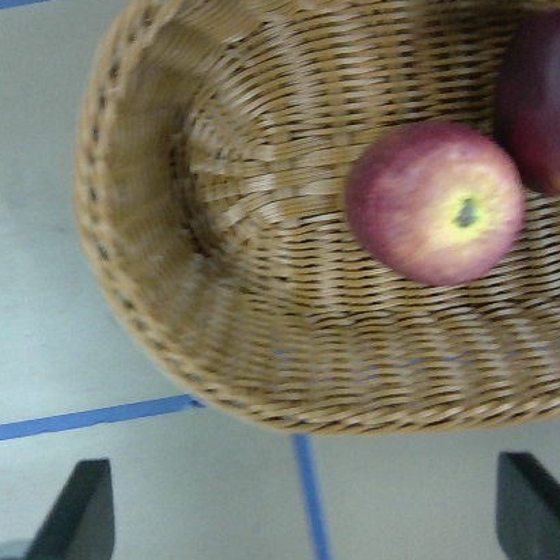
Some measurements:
Before I do anything, I need to know how wide the red apple located at <434, 190> is.
Answer:
Around 78 mm.
please estimate depth for the red apple located at <434, 190>
Answer:
Around 271 mm.
I want to know how far the basket located at <295, 37> is from the red apple located at <434, 190>.
Answer:
Around 109 mm.
